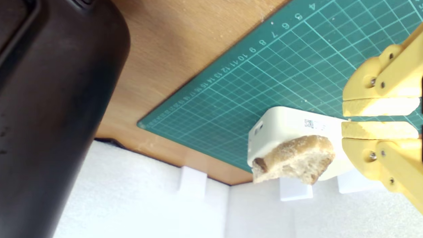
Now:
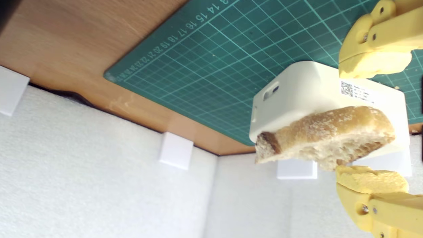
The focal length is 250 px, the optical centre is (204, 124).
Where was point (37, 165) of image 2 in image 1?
[85, 197]
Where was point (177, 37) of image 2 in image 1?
[189, 96]
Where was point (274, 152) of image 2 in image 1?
[263, 171]
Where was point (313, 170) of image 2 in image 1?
[308, 190]
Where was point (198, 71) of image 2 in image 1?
[206, 117]
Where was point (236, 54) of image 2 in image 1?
[230, 105]
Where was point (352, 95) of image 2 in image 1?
[313, 127]
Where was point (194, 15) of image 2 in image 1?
[199, 84]
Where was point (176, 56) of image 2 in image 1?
[189, 108]
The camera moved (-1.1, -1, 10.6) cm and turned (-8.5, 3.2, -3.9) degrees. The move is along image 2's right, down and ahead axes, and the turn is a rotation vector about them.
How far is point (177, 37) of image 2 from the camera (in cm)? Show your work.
In image 1: (189, 96)
Lens distortion: small
With the camera's turn undone = (189, 96) rotated by (8.5, -3.2, 3.9) degrees = (178, 56)
Disparity in y = 56 - 37 = 19 px
Pixels from centre = 56 - 124 = -68 px
Depth = (focal length × move down - pixels from centre × move ahead) / disparity = (250 × (-1) - (-68) × 10.6) / 19 = (-250 - (-720.8)) / 19 = 470.8 / 19 = 24.8 cm
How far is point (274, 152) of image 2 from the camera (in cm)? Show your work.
In image 1: (263, 171)
Lens distortion: small
With the camera's turn undone = (263, 171) rotated by (8.5, -3.2, 3.9) degrees = (246, 136)
Disparity in x = 246 - 274 = -28 px
Pixels from centre = 246 - 204 = 42 px
Depth = (focal length × move right - pixels from centre × move ahead) / disparity = (250 × (-1.1) - 42 × 10.6) / (-28) = (-275 - 445.2) / (-28) = -720.2 / (-28) = 25.7 cm
